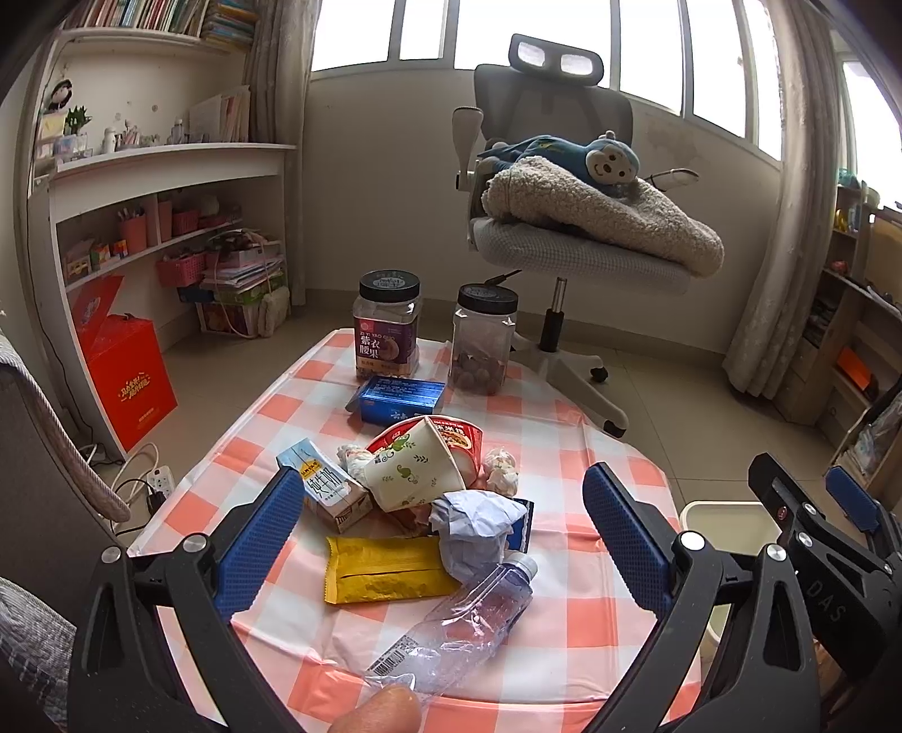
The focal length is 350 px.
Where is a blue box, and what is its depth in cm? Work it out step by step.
Pixel: (387, 400)
Opposite edges: (353, 398), (436, 406)
Size in pixels = sqrt((436 - 353)**2 + (406 - 398)**2) = 83 px
Actual size ~ 11.6 cm
Distance from the camera = focal length * actual size / size in pixels = 350 * 11.6 / 83 = 48.9 cm
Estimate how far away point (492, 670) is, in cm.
21.1
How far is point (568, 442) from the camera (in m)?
0.474
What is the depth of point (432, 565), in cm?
29.2
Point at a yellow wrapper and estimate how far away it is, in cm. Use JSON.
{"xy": [396, 568], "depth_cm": 28.2}
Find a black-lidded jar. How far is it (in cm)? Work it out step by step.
Pixel: (387, 306)
Opposite edges: (354, 322), (417, 323)
Size in pixels = sqrt((417 - 354)**2 + (323 - 322)**2) = 63 px
Actual size ~ 9.6 cm
Distance from the camera = focal length * actual size / size in pixels = 350 * 9.6 / 63 = 53.3 cm
